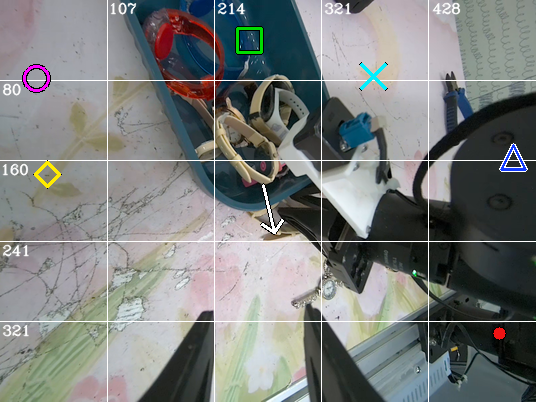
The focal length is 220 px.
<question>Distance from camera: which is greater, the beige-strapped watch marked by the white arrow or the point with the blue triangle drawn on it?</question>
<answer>the beige-strapped watch marked by the white arrow</answer>
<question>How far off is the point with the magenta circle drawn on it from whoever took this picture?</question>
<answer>17.5 cm</answer>
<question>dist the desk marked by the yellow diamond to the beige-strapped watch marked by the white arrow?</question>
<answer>21.6 cm</answer>
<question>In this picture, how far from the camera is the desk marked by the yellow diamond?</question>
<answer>17.5 cm</answer>
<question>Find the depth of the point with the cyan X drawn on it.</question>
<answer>39.3 cm</answer>
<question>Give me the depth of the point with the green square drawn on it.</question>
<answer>27.0 cm</answer>
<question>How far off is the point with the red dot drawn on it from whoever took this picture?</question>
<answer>34.3 cm</answer>
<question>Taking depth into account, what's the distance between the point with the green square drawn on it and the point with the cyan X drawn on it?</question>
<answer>24.0 cm</answer>
